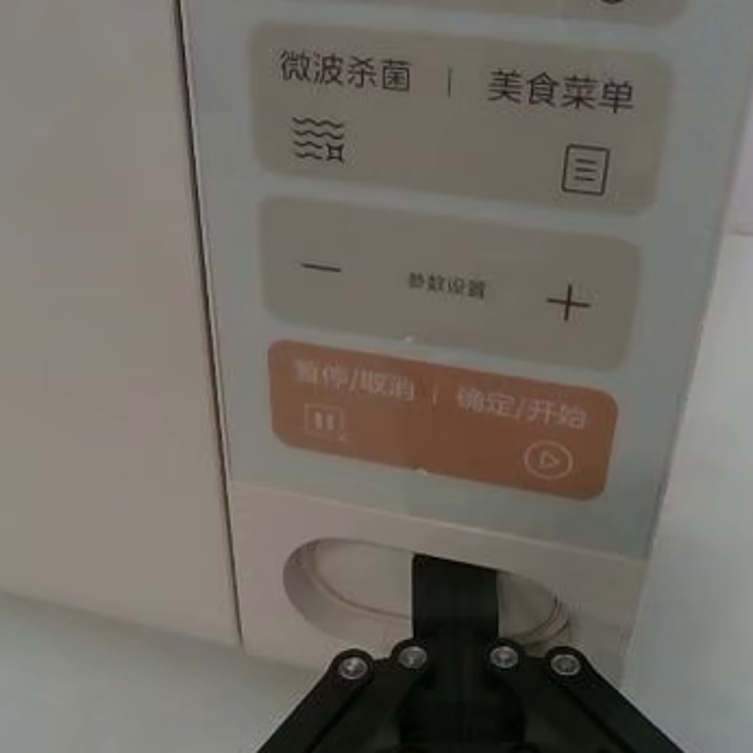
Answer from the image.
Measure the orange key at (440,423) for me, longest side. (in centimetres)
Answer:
It comes to about 5.9 centimetres.
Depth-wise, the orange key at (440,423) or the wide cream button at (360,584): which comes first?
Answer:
It's the orange key.
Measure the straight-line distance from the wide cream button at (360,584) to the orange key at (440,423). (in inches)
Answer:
roughly 2.2 inches
